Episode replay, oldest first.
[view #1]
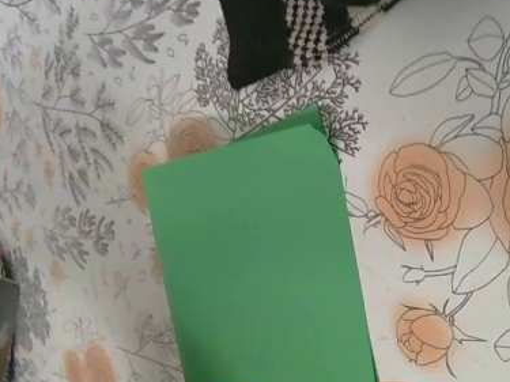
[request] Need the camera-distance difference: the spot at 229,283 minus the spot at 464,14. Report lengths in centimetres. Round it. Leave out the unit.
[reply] 7
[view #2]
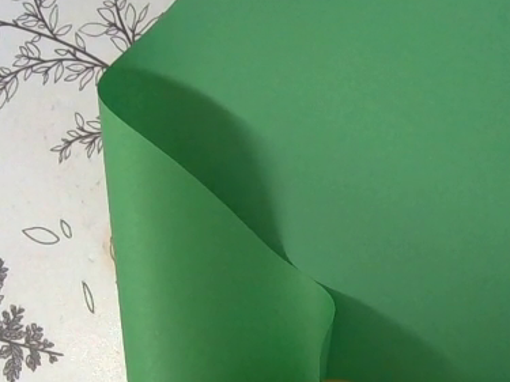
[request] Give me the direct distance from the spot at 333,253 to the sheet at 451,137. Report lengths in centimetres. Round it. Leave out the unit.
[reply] 3
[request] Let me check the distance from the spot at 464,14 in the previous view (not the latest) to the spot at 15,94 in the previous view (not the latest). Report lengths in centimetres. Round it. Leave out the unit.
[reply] 33
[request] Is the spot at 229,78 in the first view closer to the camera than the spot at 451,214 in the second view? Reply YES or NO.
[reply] NO
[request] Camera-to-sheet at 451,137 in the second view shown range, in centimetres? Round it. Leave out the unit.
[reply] 9
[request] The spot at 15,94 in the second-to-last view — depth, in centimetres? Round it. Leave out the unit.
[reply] 38
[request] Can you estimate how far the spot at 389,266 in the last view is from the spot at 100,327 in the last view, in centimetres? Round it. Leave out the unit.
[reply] 6
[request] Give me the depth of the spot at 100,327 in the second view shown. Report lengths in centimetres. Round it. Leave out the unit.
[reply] 11
